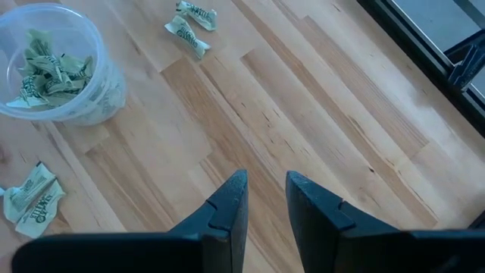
<question>With a gradient filter shading the lower part of the frame, which of the twisted packet at 177,26 or the green-and-white packet at 19,197 receives heavier shading?</question>
<answer>the green-and-white packet</answer>
<question>Suppose I mirror this picture across its vertical axis. Would the green-and-white packet at 19,197 then appear on the left or right?</question>
<answer>right</answer>
<question>In a top-to-bottom list of what's in the photo, would the green-and-white packet at 19,197 be placed after the twisted packet at 177,26?</question>
<answer>yes</answer>
